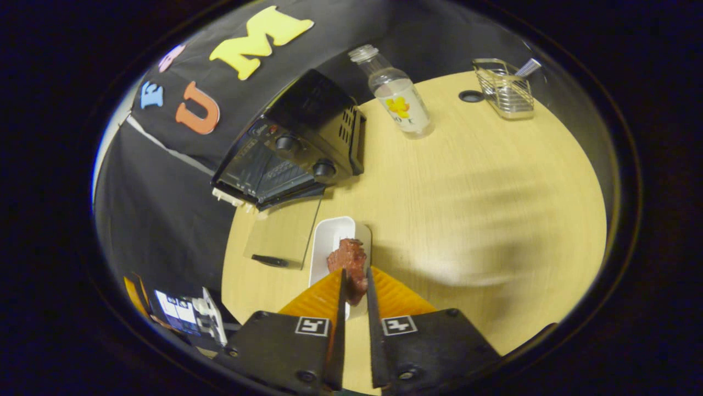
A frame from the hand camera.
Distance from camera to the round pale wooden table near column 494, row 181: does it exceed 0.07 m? yes
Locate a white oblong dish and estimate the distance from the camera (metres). column 330, row 242, 0.25 m
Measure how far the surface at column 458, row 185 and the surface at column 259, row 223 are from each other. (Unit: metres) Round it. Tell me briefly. Roughly 0.54 m in a straight line.
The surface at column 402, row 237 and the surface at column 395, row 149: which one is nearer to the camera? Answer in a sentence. It looks like the surface at column 402, row 237 is nearer.
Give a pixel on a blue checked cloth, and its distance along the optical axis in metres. I don't see any blue checked cloth in this image.
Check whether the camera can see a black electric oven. yes
